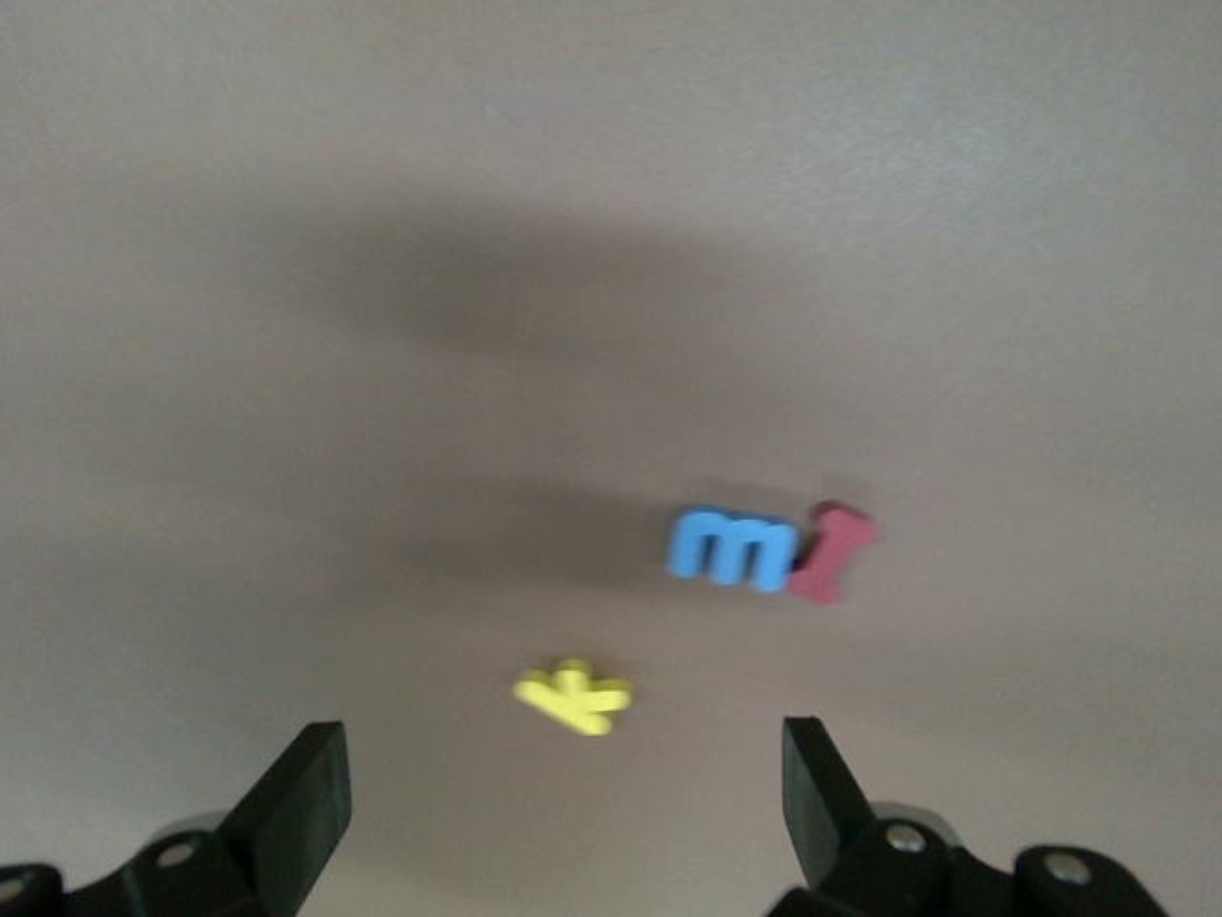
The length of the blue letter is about 38mm.
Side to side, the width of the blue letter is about 22mm.
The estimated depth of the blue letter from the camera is 229mm.
